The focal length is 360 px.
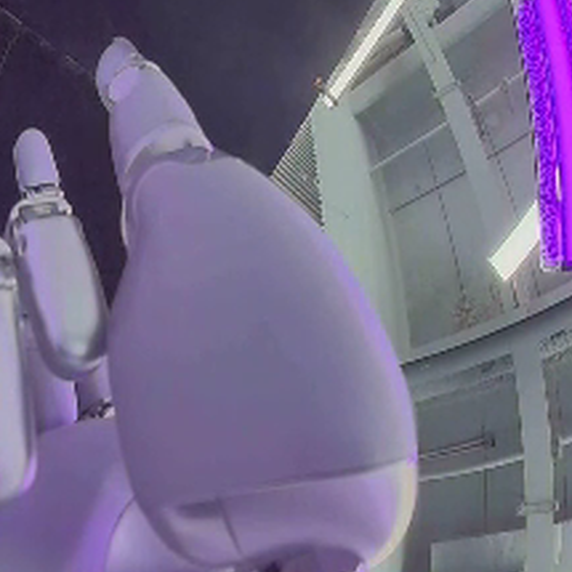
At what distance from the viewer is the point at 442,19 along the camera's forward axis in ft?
9.54

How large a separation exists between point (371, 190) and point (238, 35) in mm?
2091

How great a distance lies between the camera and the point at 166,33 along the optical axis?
85.2 centimetres

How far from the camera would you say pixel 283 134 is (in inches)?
50.10

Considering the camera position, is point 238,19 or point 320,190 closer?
point 238,19

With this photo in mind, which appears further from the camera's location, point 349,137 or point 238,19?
point 349,137

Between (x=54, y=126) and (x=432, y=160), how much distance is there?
2.94 metres

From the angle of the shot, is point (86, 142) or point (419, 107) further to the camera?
point (419, 107)

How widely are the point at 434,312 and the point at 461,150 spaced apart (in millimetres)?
999

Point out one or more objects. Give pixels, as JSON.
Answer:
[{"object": "lit strip lamp", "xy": [554, 110]}]

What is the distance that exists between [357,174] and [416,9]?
117.3cm

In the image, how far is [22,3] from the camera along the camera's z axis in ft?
1.94

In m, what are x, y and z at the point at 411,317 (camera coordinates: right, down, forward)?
(0.998, 0.218, 2.914)

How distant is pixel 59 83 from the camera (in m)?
0.71

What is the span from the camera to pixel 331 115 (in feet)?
8.62

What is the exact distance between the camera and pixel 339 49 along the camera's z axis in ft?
3.80

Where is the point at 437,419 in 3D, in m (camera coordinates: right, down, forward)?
(1.187, 0.811, 2.735)

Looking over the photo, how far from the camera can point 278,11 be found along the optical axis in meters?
0.98
